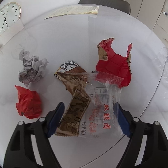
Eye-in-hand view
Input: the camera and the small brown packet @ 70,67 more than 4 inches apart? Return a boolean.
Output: True
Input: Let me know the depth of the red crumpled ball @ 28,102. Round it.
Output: 4 inches
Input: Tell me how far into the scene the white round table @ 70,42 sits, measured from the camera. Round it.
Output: 7 inches
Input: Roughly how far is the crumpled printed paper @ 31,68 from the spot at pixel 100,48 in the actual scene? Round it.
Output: 5 inches
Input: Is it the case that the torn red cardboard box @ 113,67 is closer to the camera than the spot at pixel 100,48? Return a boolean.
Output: False
